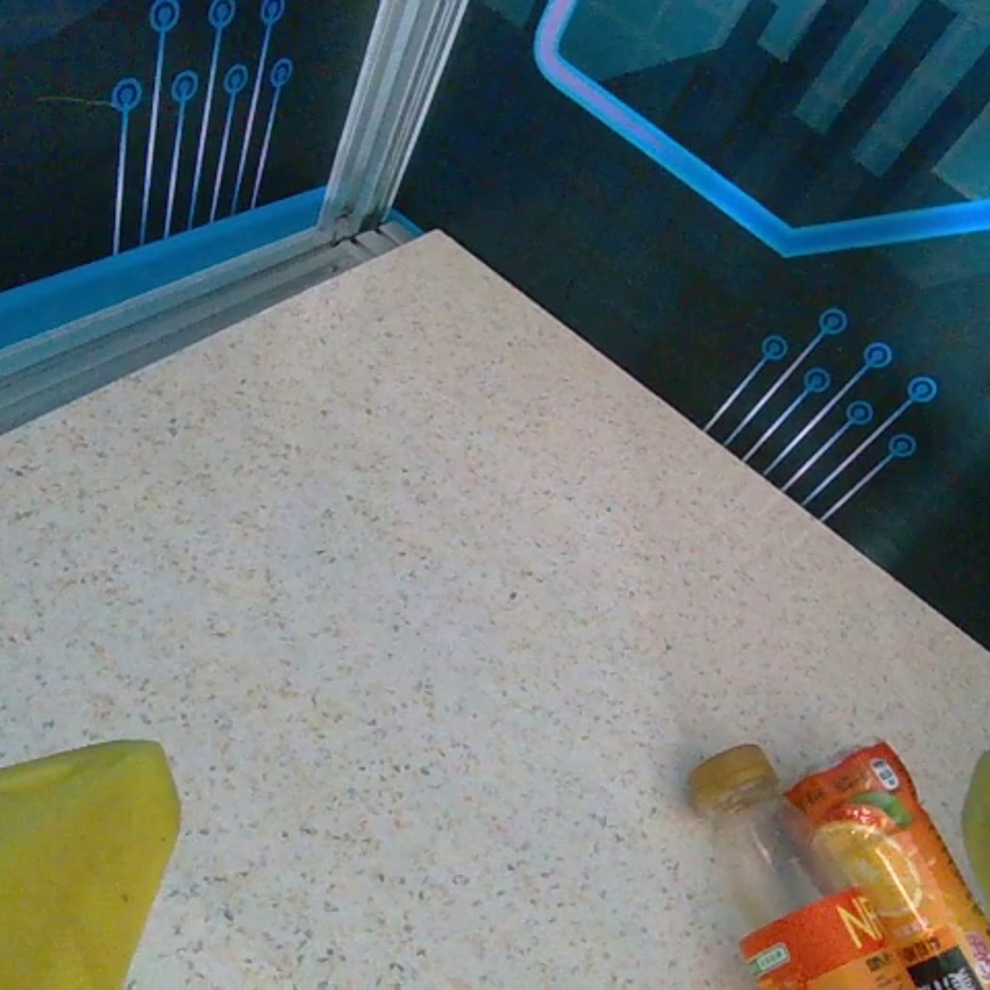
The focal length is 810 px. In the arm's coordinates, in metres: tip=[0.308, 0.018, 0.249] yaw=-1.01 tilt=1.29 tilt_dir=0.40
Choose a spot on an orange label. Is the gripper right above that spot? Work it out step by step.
Orange label: pixel (830, 947)
Where the gripper would land: below the picture
Error right in the picture ≈ 0.214 m
Error up in the picture ≈ 0.052 m
Picture right, in the arm's axes = (cos(yaw), sin(yaw)) = (cos(-1.01), sin(-1.01)) = (0.532, -0.847)
Picture up, in the arm's axes = (-sin(yaw), cos(yaw)) = (0.847, 0.532)
Move = error right · picture right + error up · picture up = 0.214 · (0.532, -0.847) + 0.052 · (0.847, 0.532) = (0.158, -0.154) m
Target = tip + move = (0.308, 0.018) + (0.158, -0.154) = (0.466, -0.136) m
Length of the move = √(0.158² + (-0.154)²) = 0.221 m
Lined up (within 0.02 m)? 0.221 ≥ 0.02, so no
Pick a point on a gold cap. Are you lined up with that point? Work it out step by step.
Gold cap: pixel (737, 768)
Where the gripper would land: below the picture
Error right in the picture ≈ 0.190 m
Error up in the picture ≈ 0.128 m
Picture right, in the arm's axes = (cos(yaw), sin(yaw)) = (cos(-1.01), sin(-1.01)) = (0.532, -0.847)
Picture up, in the arm's axes = (-sin(yaw), cos(yaw)) = (0.847, 0.532)
Move = error right · picture right + error up · picture up = 0.190 · (0.532, -0.847) + 0.128 · (0.847, 0.532) = (0.209, -0.093) m
Target = tip + move = (0.308, 0.018) + (0.209, -0.093) = (0.517, -0.075) m
Length of the move = √(0.209² + (-0.093)²) = 0.229 m
Lined up (within 0.02 m)? 0.229 ≥ 0.02, so no
